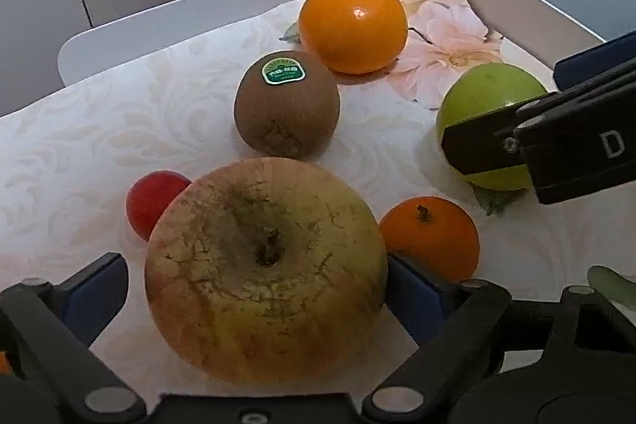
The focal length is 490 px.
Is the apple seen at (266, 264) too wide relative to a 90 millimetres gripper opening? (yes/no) no
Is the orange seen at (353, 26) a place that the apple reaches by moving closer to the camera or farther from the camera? farther
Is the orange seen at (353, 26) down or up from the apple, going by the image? up
